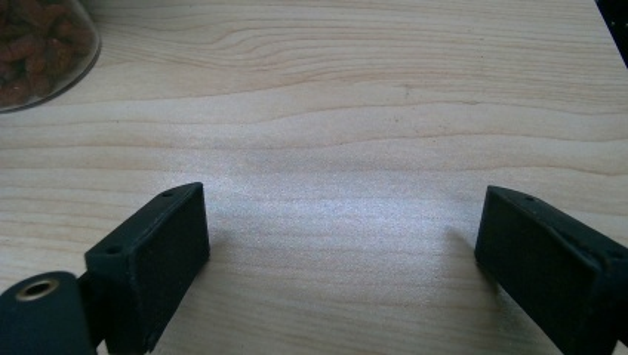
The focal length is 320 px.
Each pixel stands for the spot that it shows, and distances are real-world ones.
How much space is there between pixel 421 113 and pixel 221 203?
0.083 meters

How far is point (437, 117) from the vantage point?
0.411 ft

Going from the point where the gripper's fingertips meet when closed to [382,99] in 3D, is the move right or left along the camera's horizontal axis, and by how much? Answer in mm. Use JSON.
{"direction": "right", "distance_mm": 19}

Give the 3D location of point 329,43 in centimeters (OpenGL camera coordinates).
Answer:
(0.7, 6.1, -14.5)

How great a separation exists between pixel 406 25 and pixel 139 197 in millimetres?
137

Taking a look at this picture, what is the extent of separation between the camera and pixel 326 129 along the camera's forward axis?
122mm

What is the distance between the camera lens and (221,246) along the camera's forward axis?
0.329ft

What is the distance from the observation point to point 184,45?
0.476ft

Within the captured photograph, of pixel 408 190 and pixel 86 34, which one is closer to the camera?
pixel 408 190

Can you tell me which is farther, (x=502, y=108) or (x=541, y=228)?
(x=502, y=108)

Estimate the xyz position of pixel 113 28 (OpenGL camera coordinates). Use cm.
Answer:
(-9.4, 7.0, -15.0)

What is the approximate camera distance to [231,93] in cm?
13.1

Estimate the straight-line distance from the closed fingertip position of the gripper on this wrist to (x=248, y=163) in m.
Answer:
0.034

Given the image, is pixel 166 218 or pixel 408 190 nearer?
pixel 166 218

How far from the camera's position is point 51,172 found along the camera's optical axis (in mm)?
113

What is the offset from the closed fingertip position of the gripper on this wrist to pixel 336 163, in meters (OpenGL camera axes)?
(0.000, 0.011, -0.003)

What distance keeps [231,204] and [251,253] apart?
1.8 cm

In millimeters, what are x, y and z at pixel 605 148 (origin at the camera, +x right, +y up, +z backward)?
(108, 11, -119)

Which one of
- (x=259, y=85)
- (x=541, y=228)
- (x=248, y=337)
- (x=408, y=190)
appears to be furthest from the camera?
(x=259, y=85)

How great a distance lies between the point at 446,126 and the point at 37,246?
0.145 metres

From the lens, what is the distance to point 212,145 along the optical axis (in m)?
0.119

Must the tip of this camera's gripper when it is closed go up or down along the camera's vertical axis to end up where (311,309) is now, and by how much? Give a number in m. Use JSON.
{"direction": "down", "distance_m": 0.031}

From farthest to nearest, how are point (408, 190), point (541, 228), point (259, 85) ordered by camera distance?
point (259, 85), point (408, 190), point (541, 228)

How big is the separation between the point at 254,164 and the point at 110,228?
0.165 ft

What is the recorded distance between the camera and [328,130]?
0.400ft

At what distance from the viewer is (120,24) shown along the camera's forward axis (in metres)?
0.152
